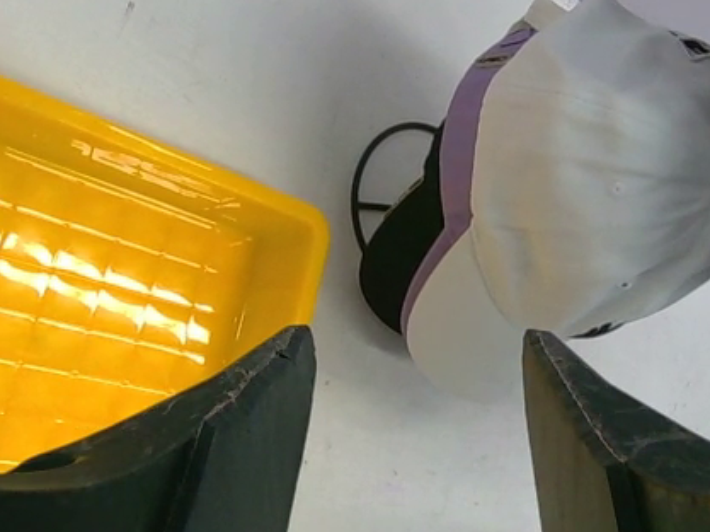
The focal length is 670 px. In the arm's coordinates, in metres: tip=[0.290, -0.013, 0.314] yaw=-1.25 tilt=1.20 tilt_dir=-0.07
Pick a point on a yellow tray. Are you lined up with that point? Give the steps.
Yellow tray: at (96, 266)
Where the gripper would land if it went straight down: (54, 359)
Gap right in the image ≈ 0.016 m
Gap up in the image ≈ 0.053 m
Image right, in the arm's axes = (cos(yaw), sin(yaw)) = (cos(-1.25), sin(-1.25)) = (0.315, -0.949)
Image up, in the arm's axes = (-sin(yaw), cos(yaw)) = (0.949, 0.315)
Move = gap right × image right + gap up × image up = 0.016 × (0.315, -0.949) + 0.053 × (0.949, 0.315) = (0.055, 0.002) m
Target = tip + move = (0.290, -0.013) + (0.055, 0.002) = (0.345, -0.011) m
Distance to move = √(0.055² + 0.002²) = 0.055 m
Lined up (within 0.02 m)? 0.055 ≥ 0.02, so no
